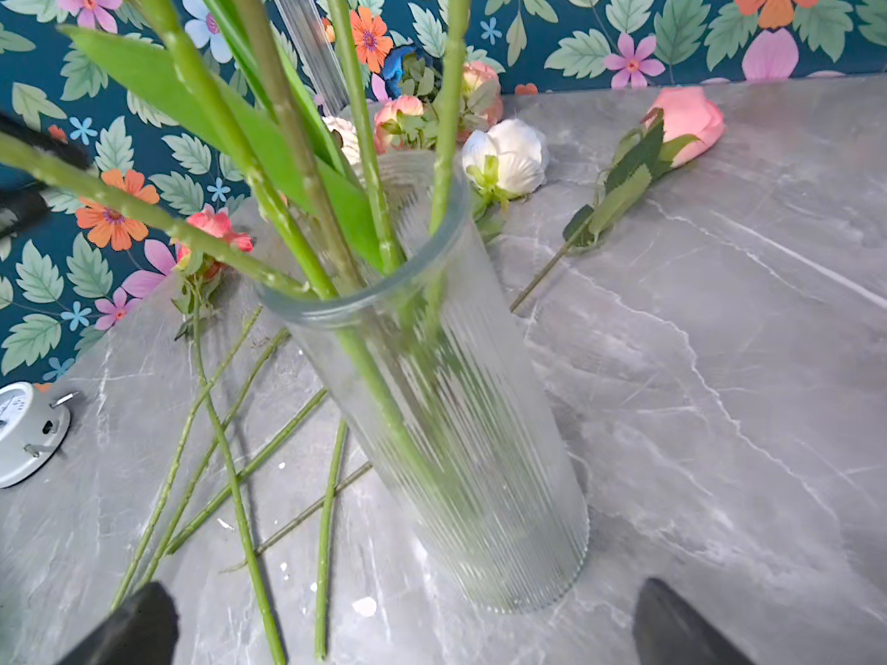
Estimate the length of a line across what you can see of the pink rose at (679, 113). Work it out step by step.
True size ≈ 5.7 cm
Endpoints: (662, 89), (706, 151)
Apparent size = √((706 − 662)² + (151 − 89)²) = 76 px
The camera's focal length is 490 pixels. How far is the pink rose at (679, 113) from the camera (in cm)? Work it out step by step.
Distance from the camera = focal length × true size ÷ apparent size = 490 × 5.7 ÷ 76 = 36.8 cm
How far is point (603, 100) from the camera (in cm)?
52.1
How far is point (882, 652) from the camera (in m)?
0.190
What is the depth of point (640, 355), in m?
0.310
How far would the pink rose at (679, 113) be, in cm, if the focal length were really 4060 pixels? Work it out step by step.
Distance from the camera = focal length × true size ÷ apparent size = 4060 × 5.7 ÷ 76 = 304.5 cm
